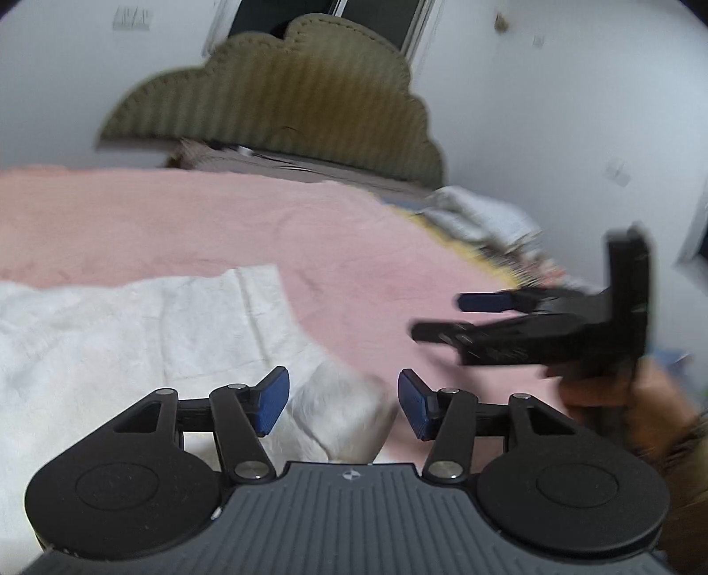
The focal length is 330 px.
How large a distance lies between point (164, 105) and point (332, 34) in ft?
2.754

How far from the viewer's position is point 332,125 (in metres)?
1.487

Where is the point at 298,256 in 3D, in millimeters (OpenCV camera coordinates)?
(-65, -51, 399)

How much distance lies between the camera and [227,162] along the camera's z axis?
1.001m

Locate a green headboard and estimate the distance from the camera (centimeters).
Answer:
(288, 97), 129.0 centimeters

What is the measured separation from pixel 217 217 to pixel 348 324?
0.260 meters

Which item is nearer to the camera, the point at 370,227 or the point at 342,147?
the point at 370,227

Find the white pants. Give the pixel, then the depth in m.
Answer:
(133,336), 0.187 m

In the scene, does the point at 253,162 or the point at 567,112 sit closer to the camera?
the point at 253,162

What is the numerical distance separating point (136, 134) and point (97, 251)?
44.97 inches

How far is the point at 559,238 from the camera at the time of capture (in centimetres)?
165.6

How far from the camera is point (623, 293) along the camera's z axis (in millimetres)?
132

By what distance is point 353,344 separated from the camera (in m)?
0.280

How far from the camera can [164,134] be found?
1081mm

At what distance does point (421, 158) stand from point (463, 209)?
1067mm

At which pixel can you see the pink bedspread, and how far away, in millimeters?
[221,221], 417 millimeters

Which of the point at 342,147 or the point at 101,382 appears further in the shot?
the point at 342,147

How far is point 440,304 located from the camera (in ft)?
1.407

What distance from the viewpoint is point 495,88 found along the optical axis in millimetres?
1785

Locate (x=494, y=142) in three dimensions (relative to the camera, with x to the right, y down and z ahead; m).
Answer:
(0.956, -1.049, 1.896)
